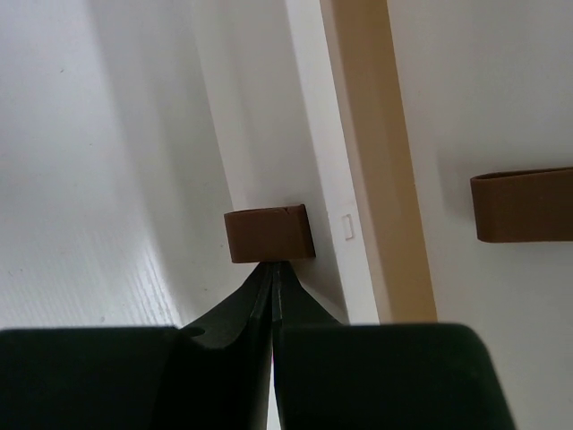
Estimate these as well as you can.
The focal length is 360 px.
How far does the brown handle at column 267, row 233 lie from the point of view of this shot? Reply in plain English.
The scene depth at the brown handle at column 267, row 233 is 13.3 cm.
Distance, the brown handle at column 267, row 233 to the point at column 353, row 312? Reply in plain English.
The actual distance between the brown handle at column 267, row 233 and the point at column 353, row 312 is close to 4.3 cm.
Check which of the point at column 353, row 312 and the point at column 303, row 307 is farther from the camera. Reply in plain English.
When the point at column 353, row 312 and the point at column 303, row 307 are compared by camera distance, the farther is the point at column 353, row 312.
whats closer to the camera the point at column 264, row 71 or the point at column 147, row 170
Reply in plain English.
Comparing how far the point at column 264, row 71 and the point at column 147, row 170 are from the camera, the nearer is the point at column 264, row 71.
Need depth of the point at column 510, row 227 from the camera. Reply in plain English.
Seen from the camera, the point at column 510, row 227 lies at a depth of 10.2 cm.
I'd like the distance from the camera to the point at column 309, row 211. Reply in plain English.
The scene depth at the point at column 309, row 211 is 12.7 cm.
